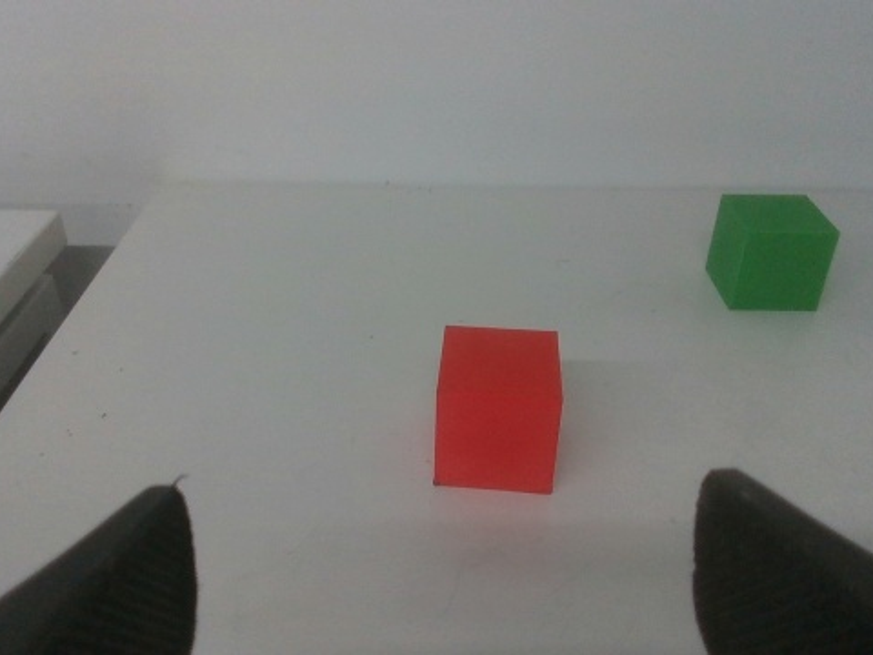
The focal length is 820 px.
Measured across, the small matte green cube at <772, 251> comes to 0.07 m.
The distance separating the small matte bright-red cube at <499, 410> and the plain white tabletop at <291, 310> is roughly 0.19 m.
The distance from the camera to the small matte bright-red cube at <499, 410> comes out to 0.33 m.
